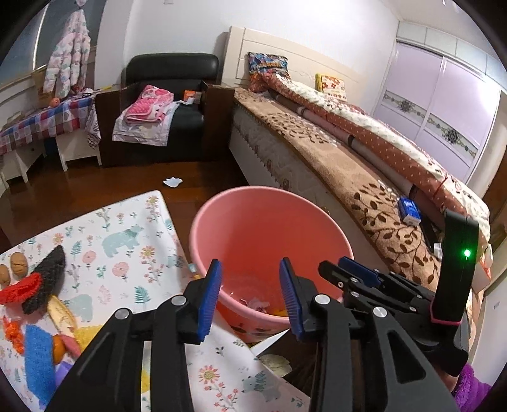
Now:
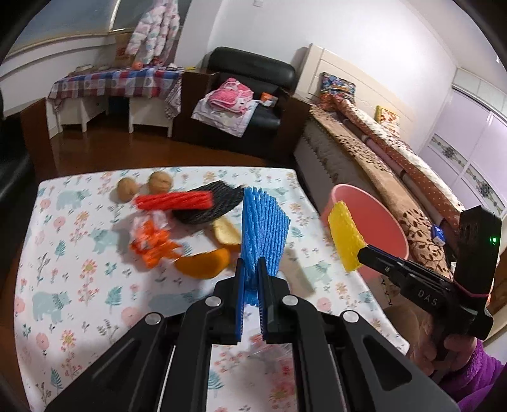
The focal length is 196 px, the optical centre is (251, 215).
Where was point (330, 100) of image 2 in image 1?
[259, 79]
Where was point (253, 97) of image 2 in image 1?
[175, 99]
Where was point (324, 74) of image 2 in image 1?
[249, 54]
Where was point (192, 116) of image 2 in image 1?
[113, 138]
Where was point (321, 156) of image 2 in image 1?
[252, 143]
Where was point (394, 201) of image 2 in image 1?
[339, 180]
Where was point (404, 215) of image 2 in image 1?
[356, 196]
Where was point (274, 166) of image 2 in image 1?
[210, 166]
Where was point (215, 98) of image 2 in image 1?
[130, 113]
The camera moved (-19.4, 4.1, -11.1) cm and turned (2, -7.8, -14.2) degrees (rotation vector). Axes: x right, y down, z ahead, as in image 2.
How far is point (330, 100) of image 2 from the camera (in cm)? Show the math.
Same point in image 1: (259, 79)
Lens distortion: too large to triangulate
Depth ≈ 139.0 cm
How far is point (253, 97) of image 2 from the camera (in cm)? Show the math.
Same point in image 1: (175, 99)
Lens distortion: too large to triangulate
Depth ≈ 141.0 cm
